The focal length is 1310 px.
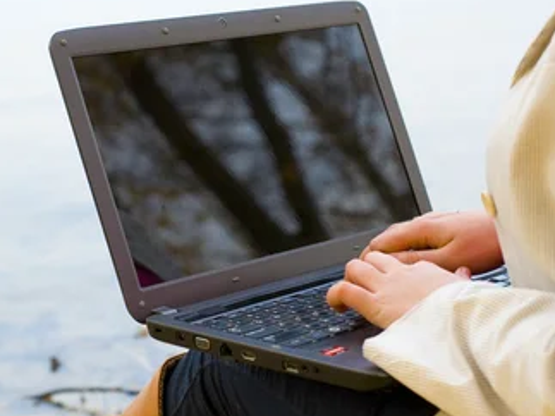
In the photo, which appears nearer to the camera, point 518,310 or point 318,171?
point 518,310

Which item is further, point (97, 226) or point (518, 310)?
point (97, 226)

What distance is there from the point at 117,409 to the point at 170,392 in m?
1.23

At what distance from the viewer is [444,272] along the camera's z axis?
1034mm

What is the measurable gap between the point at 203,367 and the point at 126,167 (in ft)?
0.72

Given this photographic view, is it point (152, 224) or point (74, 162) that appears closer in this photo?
point (152, 224)

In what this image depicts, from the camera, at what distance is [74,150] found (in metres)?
2.39

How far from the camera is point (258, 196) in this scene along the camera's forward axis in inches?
55.9

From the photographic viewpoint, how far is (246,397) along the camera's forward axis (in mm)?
1167

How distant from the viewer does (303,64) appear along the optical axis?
151 centimetres

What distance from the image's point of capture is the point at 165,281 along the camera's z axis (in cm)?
130

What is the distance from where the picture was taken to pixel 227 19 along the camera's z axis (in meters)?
1.45

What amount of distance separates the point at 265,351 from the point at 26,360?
142 cm

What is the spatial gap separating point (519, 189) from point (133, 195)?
21.2 inches

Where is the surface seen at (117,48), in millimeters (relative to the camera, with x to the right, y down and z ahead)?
(-165, -165, 1349)

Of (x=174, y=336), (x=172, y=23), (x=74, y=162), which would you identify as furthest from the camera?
(x=74, y=162)

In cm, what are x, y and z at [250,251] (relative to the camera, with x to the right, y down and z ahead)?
(-3, 5, 140)

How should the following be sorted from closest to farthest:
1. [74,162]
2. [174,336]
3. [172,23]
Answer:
1. [174,336]
2. [172,23]
3. [74,162]

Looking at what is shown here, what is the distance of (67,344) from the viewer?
2.44 meters

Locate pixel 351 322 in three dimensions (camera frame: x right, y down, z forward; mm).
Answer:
(64, 99, 1138)

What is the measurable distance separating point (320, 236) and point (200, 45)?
0.25 metres

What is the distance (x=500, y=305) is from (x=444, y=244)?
350 mm

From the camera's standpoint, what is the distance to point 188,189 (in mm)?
1368
